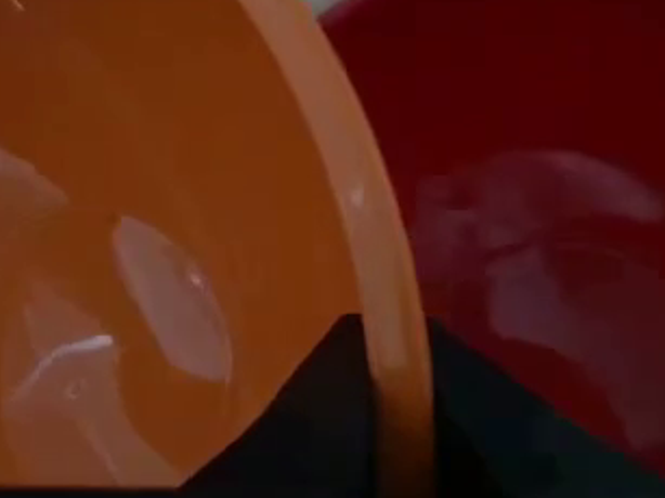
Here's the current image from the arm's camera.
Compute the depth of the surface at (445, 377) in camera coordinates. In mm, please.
I'd say 82 millimetres.
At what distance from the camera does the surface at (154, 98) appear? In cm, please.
Looks like 14.1 centimetres.
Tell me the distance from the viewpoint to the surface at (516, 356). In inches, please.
I'd estimate 10.7 inches.
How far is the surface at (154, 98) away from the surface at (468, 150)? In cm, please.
Around 15.4 centimetres.
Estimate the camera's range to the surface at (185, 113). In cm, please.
13.8 centimetres.
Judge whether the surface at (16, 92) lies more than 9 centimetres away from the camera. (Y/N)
Y.
